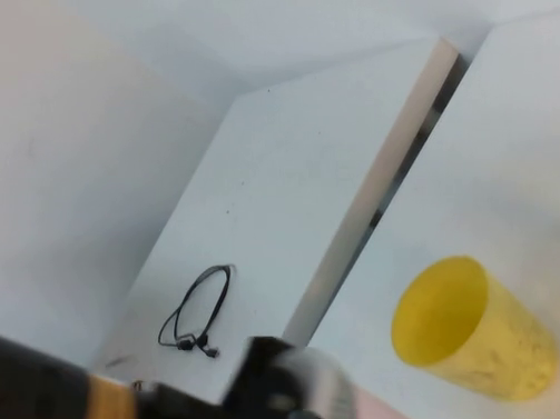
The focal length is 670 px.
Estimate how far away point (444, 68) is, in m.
0.76
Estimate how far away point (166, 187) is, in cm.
144.9
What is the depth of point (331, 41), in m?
0.89
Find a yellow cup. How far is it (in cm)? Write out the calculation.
Location: (461, 328)
Opposite edges: (411, 284), (532, 396)
Span in the image = sqrt((532 - 411)^2 + (396 - 284)^2) = 165 px
True span ≈ 10.7 cm
Depth = focal length * true span / span in the image = 670 * 10.7 / 165 = 43.4 cm
